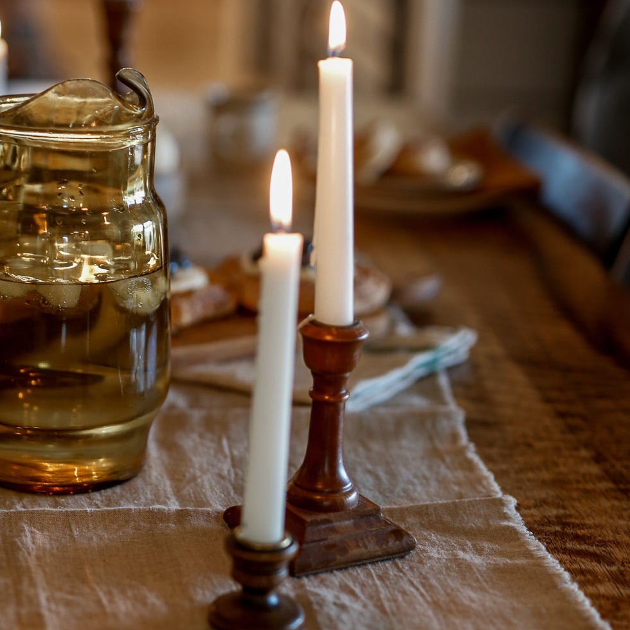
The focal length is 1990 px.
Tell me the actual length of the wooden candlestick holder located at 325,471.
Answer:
12.5 centimeters.
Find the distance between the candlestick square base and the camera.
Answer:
101.2 centimeters.
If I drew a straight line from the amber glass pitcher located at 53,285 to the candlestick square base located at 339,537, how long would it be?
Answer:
19.6 centimeters.
